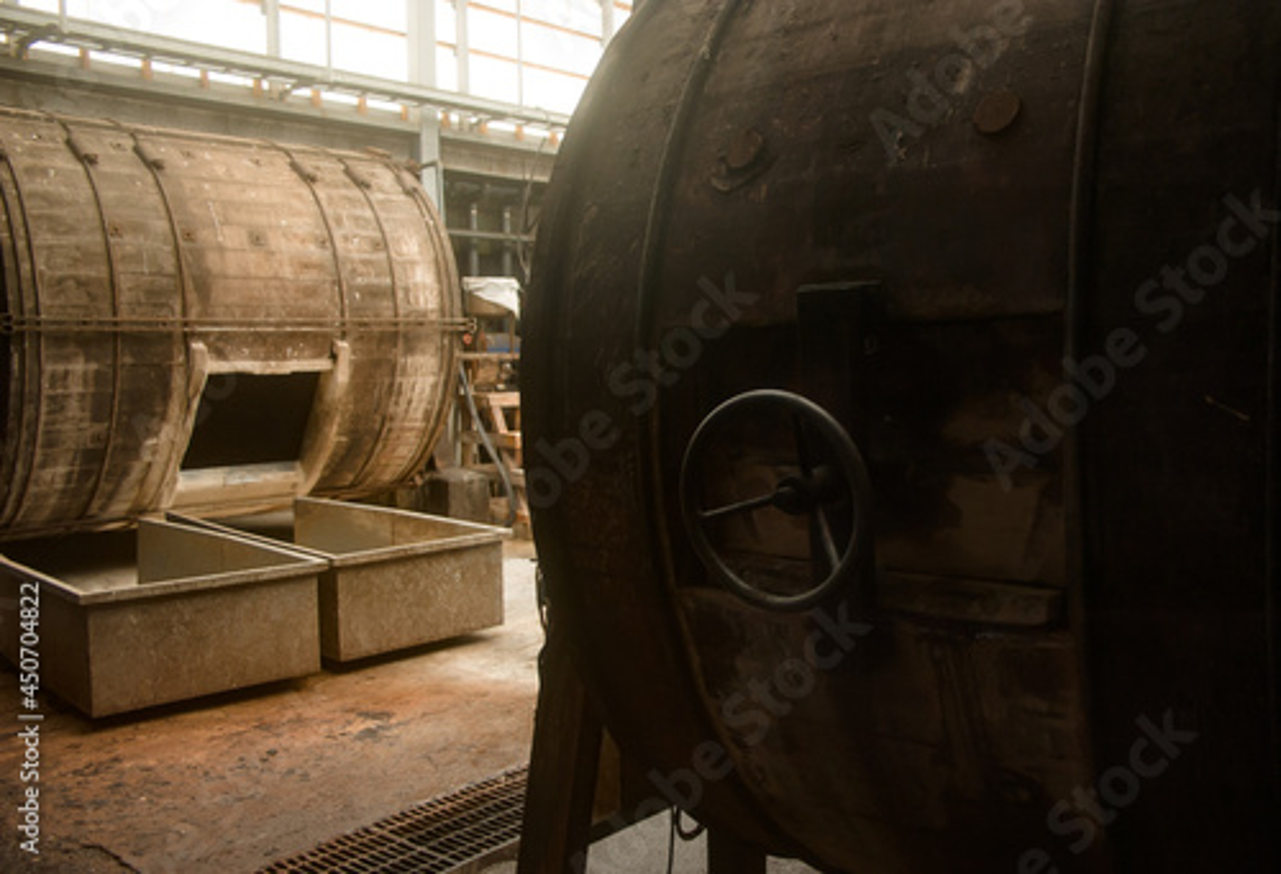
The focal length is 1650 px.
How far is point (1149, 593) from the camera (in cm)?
342.7
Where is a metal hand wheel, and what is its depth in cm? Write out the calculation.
Position in the image: (792, 495)
Edges: (734, 398), (839, 588)
Size in the image = √((839 - 734)² + (588 - 398)²) = 217 px
Physical size ≈ 47.4 cm
Depth = focal length · physical size / size in the image = 1650 · 47.4 / 217 = 360.4 cm
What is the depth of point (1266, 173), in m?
3.356
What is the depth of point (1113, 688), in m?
3.459
